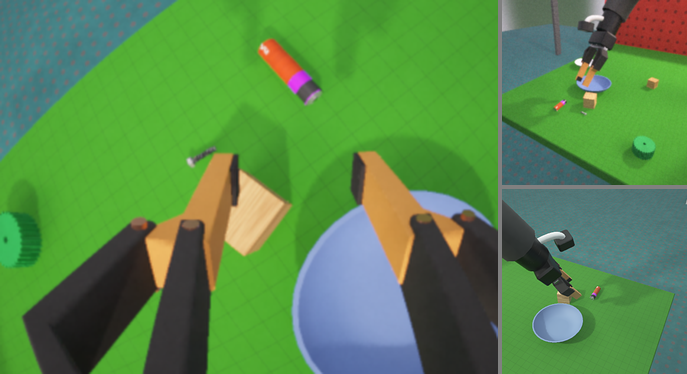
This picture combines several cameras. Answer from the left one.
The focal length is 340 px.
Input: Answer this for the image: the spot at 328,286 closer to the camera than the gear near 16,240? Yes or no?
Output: Yes
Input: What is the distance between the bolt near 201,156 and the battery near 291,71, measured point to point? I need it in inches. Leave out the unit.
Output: 3.1
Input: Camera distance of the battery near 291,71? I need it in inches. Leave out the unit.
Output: 8.0
